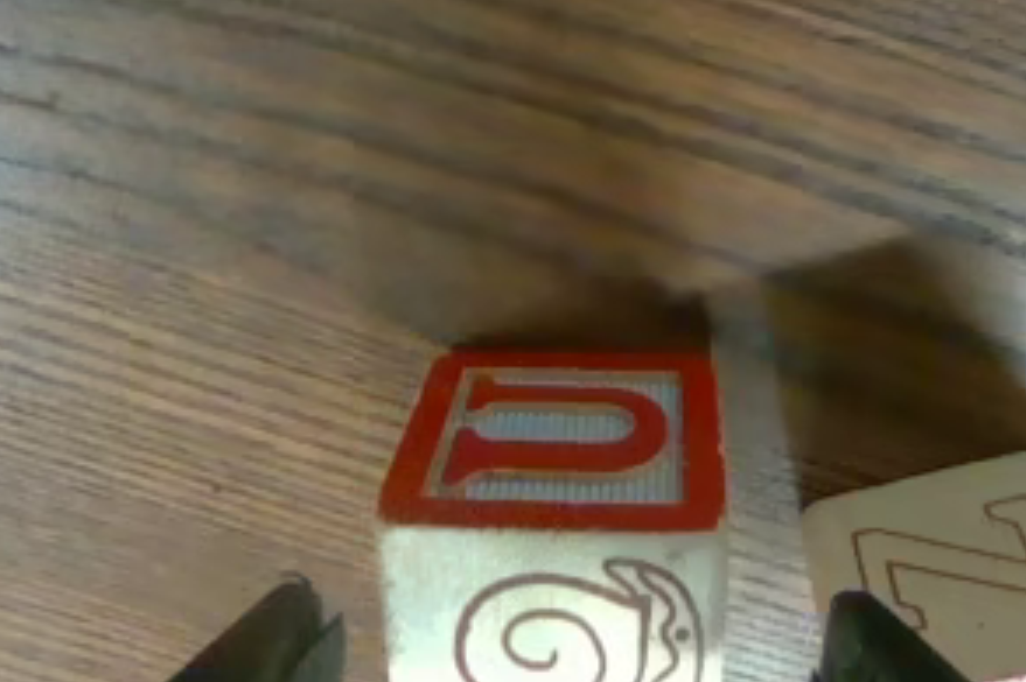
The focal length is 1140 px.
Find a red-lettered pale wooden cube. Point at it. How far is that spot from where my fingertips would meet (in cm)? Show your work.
Where the fingertips would meet: pixel (565, 647), depth ≈ 9.5 cm
Red-lettered pale wooden cube: pixel (551, 515), depth ≈ 9.3 cm
Ahead = object depth - fingertip depth = 9.3 - 9.5 = -0.2 cm
Right of the fingertips ≈ -0.1 cm
Down from the fingertips ≈ -1.1 cm
Straight-line distance = √(ahead² + right² + down²) = √((-0.2)² + (-0.1)² + (-1.1)²) = 1.1 cm
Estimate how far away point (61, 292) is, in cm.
12.2
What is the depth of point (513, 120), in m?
0.112
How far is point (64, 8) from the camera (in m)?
0.110
